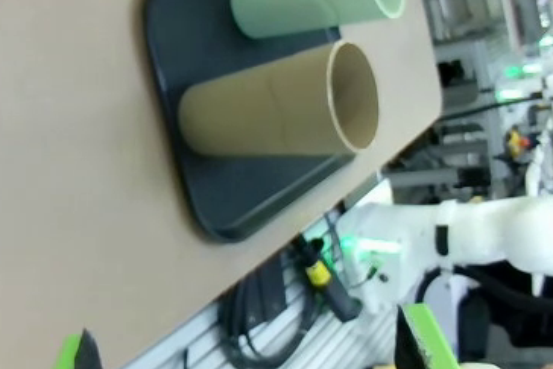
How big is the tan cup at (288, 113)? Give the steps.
Actual span: about 16.8 cm
Endpoints: (187, 142), (375, 89)
Apparent span = sqrt((375 - 187)^2 + (142 - 89)^2) = 195 px
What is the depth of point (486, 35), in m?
2.303
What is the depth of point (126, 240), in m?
0.430
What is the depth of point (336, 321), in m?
0.929
